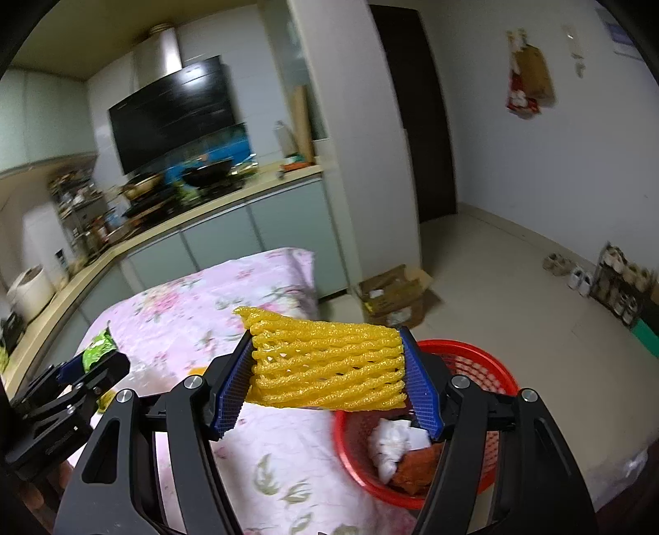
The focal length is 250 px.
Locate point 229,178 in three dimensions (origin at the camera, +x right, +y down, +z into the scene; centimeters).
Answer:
(-56.1, -52.7, 131.0)

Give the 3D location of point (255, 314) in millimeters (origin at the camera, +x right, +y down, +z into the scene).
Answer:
(-32, 19, 107)

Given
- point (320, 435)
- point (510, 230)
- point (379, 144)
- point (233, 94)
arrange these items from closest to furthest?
point (320, 435), point (379, 144), point (233, 94), point (510, 230)

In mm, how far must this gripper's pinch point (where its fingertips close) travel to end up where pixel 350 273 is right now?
1221

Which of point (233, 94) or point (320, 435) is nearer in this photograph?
point (320, 435)

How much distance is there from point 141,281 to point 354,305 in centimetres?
120.1

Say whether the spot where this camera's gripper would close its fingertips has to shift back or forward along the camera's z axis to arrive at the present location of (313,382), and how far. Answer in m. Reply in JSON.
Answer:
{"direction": "back", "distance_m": 0.039}

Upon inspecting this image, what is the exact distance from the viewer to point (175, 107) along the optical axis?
3.616ft

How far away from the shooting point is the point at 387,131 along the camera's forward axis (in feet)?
2.86

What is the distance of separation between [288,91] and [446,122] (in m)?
1.38

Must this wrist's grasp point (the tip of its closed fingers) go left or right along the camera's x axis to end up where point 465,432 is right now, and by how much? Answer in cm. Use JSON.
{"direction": "right", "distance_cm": 3.6}

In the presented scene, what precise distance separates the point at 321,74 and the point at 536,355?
4.676 ft

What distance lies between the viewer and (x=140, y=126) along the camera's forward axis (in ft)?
3.51

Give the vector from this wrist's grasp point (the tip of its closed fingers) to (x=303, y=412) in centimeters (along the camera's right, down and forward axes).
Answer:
(-2.5, 11.0, 10.3)

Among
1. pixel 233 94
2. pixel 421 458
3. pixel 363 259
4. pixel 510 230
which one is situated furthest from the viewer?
pixel 510 230

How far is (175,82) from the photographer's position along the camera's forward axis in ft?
3.33

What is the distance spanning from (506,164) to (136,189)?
2430 millimetres

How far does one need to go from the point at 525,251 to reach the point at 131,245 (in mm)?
2420

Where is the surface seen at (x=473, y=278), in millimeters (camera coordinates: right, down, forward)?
(866, 47, 1326)

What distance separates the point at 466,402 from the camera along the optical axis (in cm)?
6.1

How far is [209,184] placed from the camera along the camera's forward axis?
1245 mm

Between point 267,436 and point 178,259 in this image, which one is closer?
point 267,436

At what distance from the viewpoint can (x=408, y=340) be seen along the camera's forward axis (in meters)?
0.10

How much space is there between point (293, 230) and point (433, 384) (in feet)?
3.96

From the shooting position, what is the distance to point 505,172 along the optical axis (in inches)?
57.72

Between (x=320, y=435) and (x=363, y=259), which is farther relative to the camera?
(x=363, y=259)

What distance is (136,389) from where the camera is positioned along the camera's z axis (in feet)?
0.70
